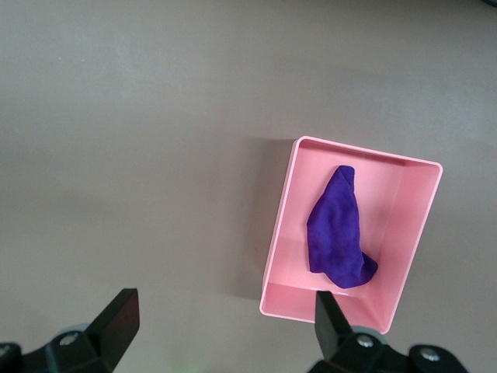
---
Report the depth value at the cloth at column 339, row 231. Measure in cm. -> 58 centimetres
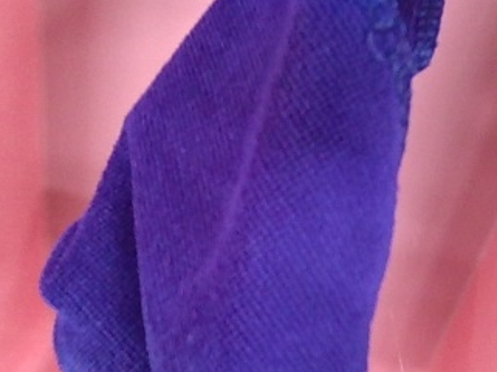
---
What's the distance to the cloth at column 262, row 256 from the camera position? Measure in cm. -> 10 centimetres
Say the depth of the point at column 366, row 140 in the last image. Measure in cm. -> 11 centimetres
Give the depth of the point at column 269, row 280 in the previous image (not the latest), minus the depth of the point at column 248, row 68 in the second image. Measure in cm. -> 51 centimetres
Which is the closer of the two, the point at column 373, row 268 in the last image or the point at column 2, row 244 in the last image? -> the point at column 373, row 268 in the last image
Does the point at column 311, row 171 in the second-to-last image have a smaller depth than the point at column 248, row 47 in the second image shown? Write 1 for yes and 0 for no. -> 0
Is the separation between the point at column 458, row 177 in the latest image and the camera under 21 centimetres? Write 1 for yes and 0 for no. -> 0
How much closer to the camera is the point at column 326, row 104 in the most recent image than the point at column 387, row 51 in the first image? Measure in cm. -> 43 centimetres
